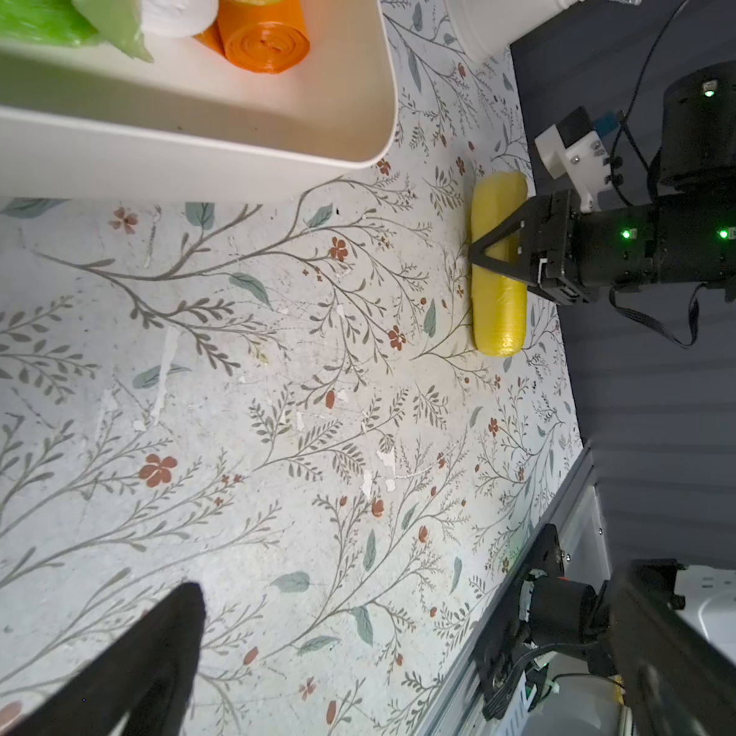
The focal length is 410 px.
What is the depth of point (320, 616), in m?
0.237
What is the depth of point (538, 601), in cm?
40.4
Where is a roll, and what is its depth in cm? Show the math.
Position in the image: (256, 34)
Edges: (197, 36), (307, 36)
Size in pixels = 307 - 197 = 110 px
True size ≈ 5.5 cm
Depth = focal length × true size / size in pixels = 410 × 5.5 / 110 = 20.5 cm
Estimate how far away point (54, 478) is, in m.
0.152
